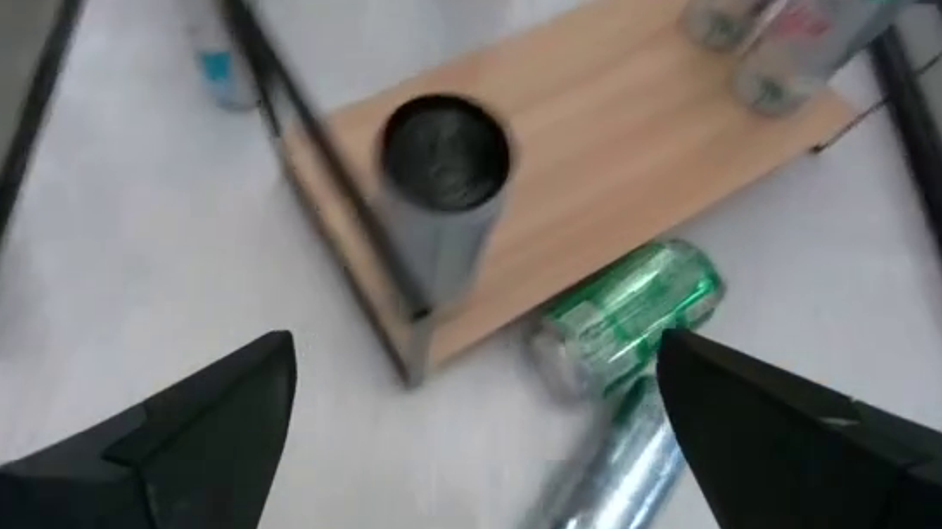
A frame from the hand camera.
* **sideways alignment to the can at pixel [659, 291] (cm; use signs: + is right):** +13.9
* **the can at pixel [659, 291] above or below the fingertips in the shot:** above
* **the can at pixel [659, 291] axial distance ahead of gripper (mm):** 236
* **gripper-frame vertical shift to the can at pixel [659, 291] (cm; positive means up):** -8.2
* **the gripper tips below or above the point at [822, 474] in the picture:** above
